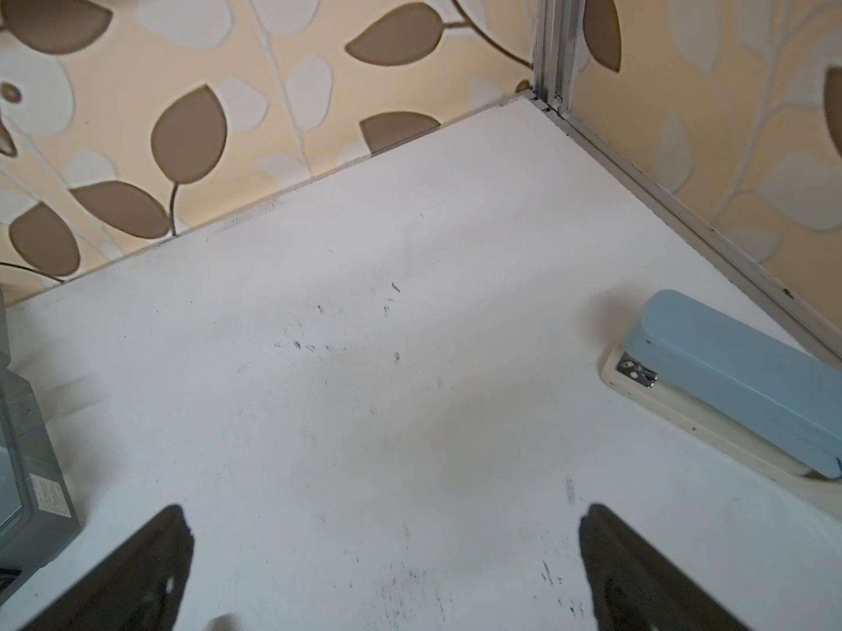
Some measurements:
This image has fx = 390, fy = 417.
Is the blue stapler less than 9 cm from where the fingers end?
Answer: no
